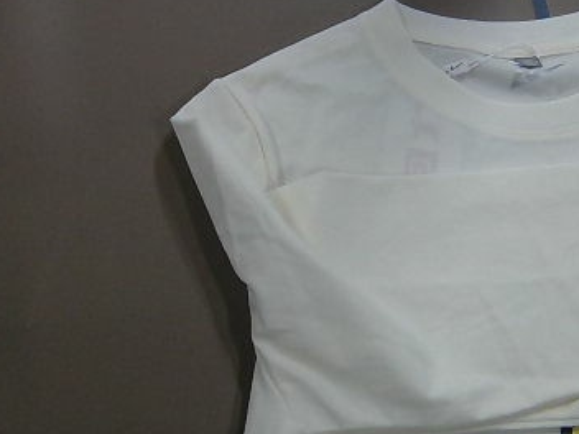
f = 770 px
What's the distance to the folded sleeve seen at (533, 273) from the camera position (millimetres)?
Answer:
Looks like 444 mm.
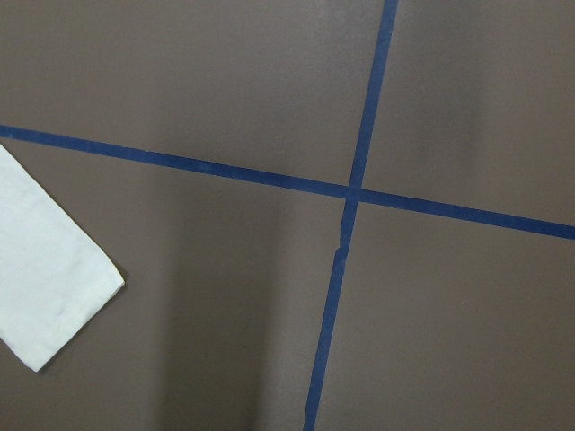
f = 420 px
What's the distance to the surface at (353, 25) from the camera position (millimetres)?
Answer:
Looks like 320 mm.
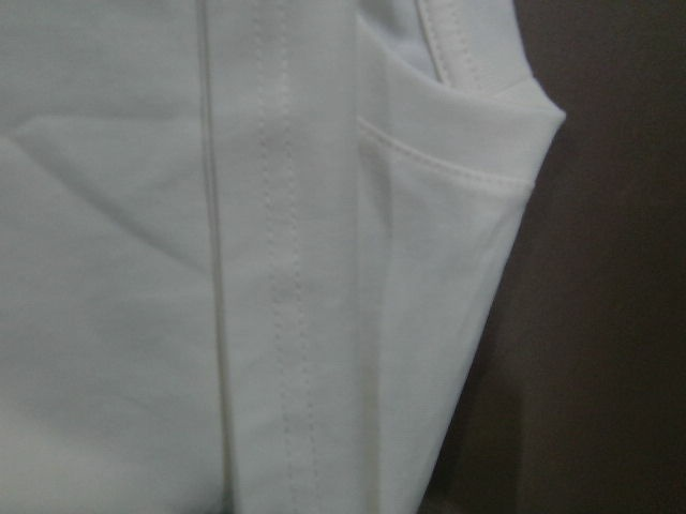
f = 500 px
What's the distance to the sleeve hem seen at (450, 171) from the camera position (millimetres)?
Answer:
Looks like 140 mm.
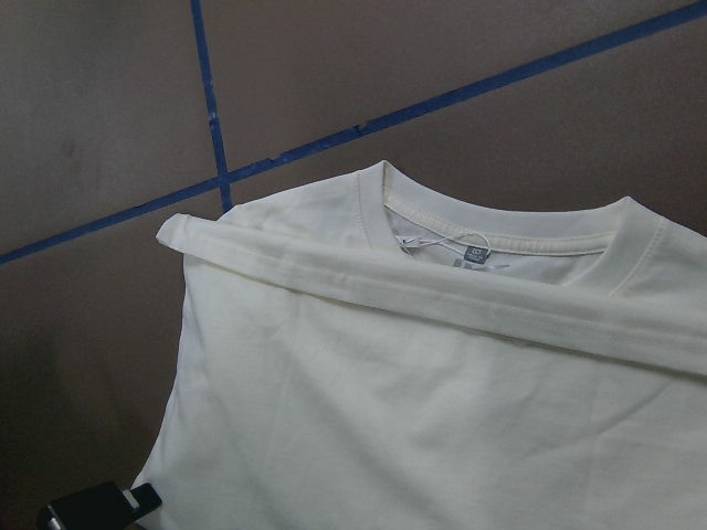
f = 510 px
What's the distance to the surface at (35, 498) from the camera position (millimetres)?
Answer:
Looks like 493 mm.
